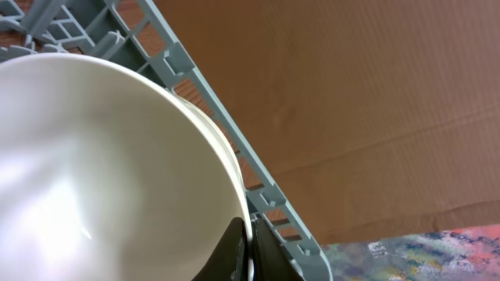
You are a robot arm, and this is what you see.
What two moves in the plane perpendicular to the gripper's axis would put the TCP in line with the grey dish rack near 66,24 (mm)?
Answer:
It's 178 mm left and 72 mm up.
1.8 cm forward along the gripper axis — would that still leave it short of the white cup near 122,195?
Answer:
yes
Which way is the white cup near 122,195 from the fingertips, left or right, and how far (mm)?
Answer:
Looks like 69 mm left.
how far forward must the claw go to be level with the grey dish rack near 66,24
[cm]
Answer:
Roughly 19.6 cm ahead of the tips.
